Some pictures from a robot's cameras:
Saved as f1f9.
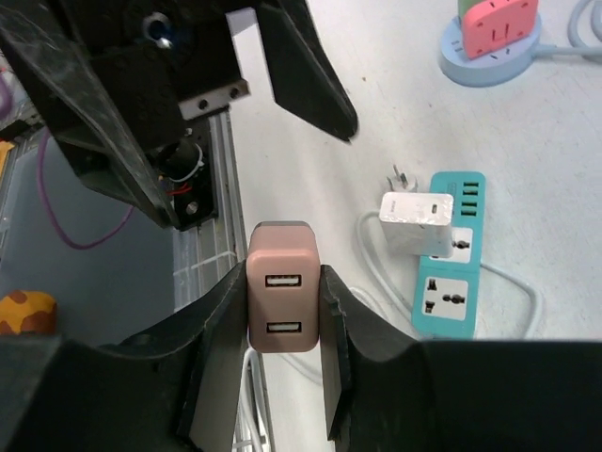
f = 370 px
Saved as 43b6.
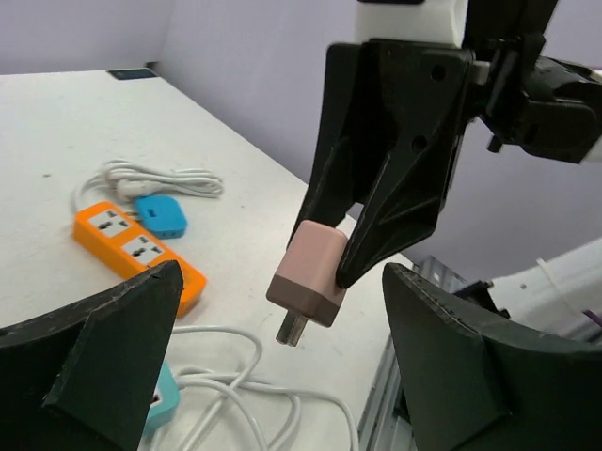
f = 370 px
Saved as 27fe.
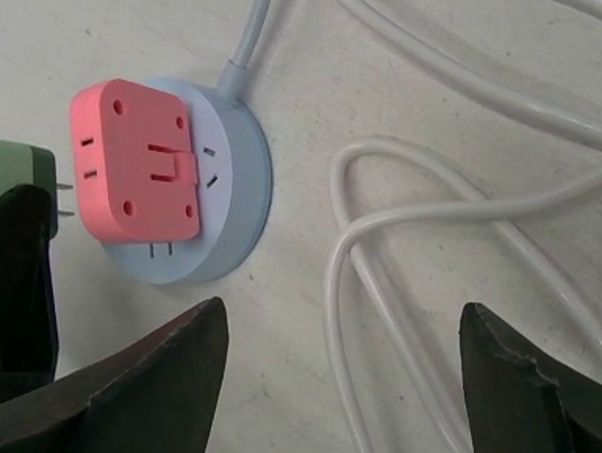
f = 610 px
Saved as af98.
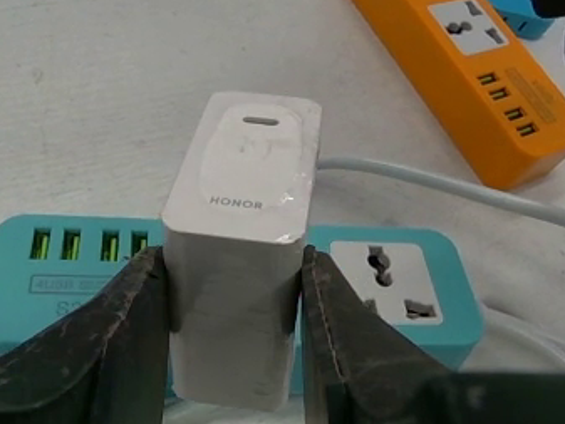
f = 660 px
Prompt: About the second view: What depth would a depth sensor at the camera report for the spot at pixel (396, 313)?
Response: 131 mm

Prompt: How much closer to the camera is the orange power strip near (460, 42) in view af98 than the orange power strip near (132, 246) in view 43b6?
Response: 82 mm

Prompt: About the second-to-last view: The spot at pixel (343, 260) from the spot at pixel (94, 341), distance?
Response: 194 mm

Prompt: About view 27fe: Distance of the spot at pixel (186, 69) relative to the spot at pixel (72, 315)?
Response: 168 mm

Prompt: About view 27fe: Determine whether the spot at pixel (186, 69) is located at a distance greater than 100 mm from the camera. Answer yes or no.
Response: Yes

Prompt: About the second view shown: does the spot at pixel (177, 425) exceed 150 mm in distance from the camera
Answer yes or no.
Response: Yes

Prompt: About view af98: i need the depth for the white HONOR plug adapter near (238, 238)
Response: 124 mm

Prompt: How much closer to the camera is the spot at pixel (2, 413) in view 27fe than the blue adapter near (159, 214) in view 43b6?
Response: 392 mm

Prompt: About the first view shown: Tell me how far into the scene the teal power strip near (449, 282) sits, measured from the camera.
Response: 306 mm

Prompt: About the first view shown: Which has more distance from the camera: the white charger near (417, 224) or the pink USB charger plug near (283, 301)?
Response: The white charger

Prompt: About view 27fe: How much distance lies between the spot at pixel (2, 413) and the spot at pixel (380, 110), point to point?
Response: 211 mm

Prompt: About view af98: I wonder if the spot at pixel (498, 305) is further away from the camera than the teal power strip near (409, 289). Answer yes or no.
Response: Yes

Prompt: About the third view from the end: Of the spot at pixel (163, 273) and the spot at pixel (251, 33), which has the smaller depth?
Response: The spot at pixel (163, 273)

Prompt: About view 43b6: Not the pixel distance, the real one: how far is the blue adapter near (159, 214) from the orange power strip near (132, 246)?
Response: 84 mm

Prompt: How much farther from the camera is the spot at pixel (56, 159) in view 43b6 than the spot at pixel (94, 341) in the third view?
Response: 107 mm

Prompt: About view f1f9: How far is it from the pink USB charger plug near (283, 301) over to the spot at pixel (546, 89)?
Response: 401 mm

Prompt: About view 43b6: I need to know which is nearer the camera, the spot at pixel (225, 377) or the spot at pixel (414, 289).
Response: The spot at pixel (414, 289)

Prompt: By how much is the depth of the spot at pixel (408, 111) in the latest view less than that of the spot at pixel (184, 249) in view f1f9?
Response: 179 mm

